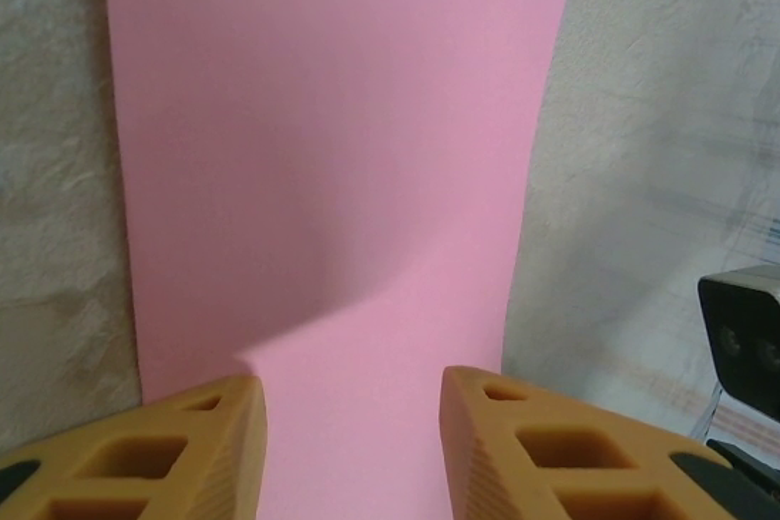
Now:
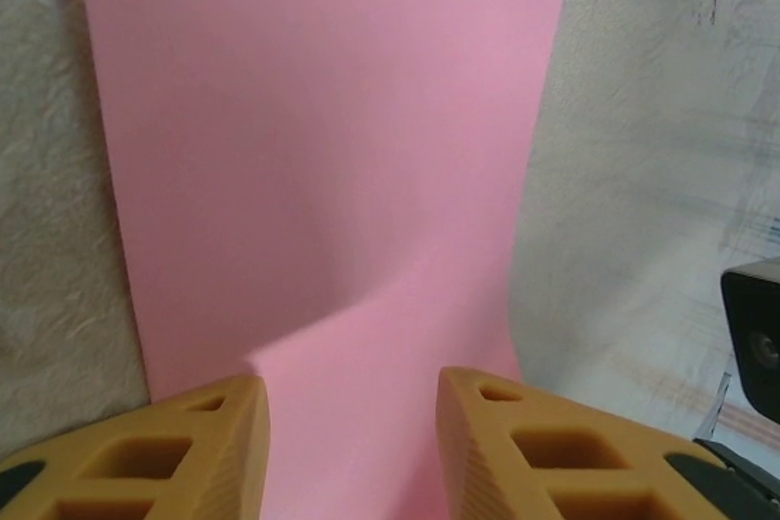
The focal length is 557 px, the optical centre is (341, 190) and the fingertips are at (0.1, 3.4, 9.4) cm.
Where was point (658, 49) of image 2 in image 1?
[674, 6]
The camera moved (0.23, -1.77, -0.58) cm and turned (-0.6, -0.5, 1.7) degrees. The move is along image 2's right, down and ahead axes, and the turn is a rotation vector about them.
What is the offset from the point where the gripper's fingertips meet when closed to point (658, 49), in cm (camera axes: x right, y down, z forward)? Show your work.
Same point in image 1: (674, 6)
Lens distortion: small
Corrected for the turn = (674, 6) rotated by (0.6, 0.5, -1.7) degrees = (676, -11)
Parallax in y = -11 - 49 = -60 px
Pixels from centre = -11 - 190 = -201 px
Depth = (focal length × move down - pixels from centre × move ahead) / parallax = (557 × (-1.77) - (-201) × (-0.58)) / (-60) = (-985.89 - 116.58) / (-60) = -1102.47 / (-60) = 18.4 cm
Right of the camera = (x - centre x) × depth / focal length = (658 - 341) × 18.4 / 557 = 10.5 cm
Down from the camera = (y - centre y) × depth / focal length = (49 - 190) × 18.4 / 557 = -4.7 cm
From the fingertips = (right, down, depth) - fingertips = (10.5, -4.7, 18.4) - (0.1, 3.4, 9.4) = (10.4, -8.1, 9.0) cm
Would the fingertips close on that exact spot? no
